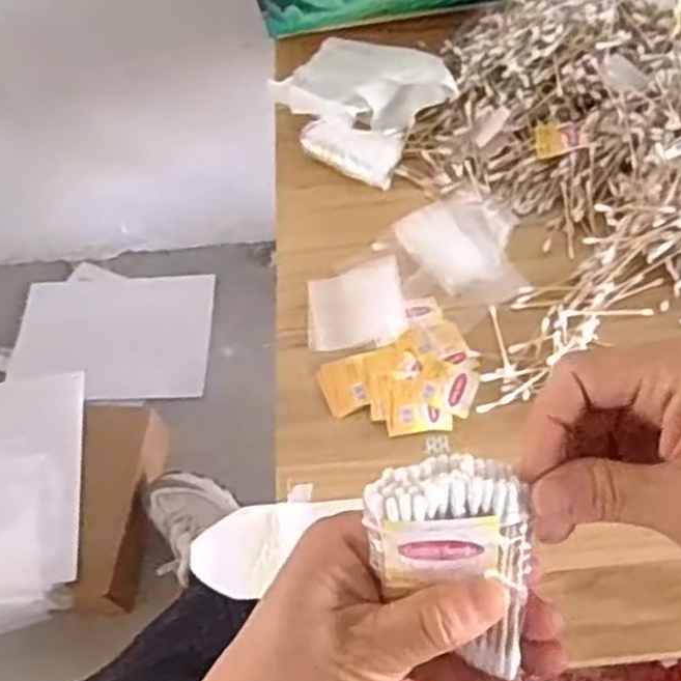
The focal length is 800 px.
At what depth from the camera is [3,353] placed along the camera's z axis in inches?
62.86

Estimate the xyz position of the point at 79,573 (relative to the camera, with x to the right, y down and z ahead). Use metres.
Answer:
(-0.360, 0.330, 1.144)

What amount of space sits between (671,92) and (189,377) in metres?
0.945

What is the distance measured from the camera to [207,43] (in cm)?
129.2

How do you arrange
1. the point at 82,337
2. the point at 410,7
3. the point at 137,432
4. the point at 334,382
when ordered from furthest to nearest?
the point at 82,337, the point at 137,432, the point at 410,7, the point at 334,382

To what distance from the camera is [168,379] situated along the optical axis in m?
1.401

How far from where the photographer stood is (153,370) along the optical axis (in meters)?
1.413

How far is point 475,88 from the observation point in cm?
75.1

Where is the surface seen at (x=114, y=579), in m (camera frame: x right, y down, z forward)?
(-0.317, 0.346, 1.163)

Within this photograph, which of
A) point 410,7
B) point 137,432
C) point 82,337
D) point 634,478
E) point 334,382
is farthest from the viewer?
point 82,337

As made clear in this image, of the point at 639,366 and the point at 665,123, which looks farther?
the point at 665,123

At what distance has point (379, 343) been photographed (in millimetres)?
634

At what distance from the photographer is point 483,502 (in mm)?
263

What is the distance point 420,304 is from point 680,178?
0.754 ft

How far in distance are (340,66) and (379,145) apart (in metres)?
0.122

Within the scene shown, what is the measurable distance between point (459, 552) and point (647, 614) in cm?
32.1

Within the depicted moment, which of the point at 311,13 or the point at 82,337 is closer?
the point at 311,13

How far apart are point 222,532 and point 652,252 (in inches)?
16.01

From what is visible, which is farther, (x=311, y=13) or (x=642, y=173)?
(x=311, y=13)

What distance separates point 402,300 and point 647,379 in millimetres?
399

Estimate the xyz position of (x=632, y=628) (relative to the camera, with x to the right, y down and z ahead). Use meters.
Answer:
(0.199, 0.197, 0.515)

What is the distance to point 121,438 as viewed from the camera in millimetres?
1257

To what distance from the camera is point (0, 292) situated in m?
1.747
